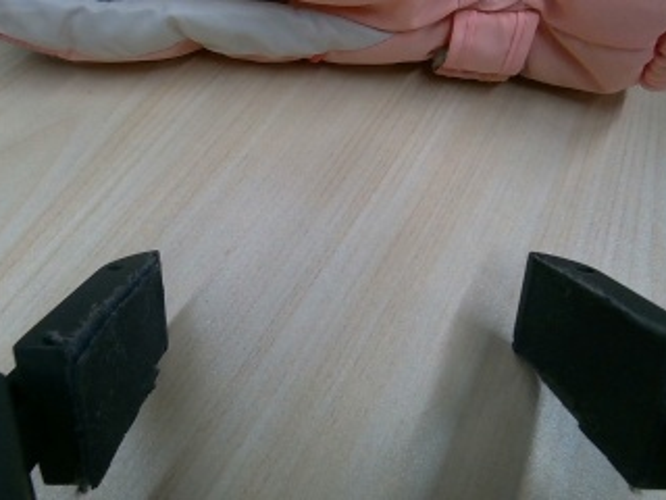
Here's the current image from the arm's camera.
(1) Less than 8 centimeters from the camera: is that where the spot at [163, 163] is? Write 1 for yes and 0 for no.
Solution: 0
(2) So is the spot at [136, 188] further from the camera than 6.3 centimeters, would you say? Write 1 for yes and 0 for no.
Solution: 1
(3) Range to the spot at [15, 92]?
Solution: Approximately 13.4 centimeters.
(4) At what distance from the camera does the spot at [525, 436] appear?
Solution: Approximately 9.9 centimeters.
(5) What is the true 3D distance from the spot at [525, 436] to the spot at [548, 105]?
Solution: Approximately 10.0 centimeters.
